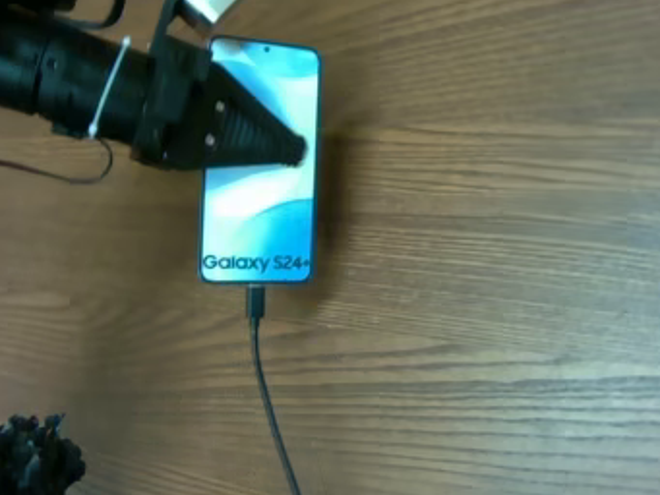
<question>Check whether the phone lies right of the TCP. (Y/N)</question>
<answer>N</answer>
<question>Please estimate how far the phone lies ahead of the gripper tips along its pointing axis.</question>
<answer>30.0 cm</answer>
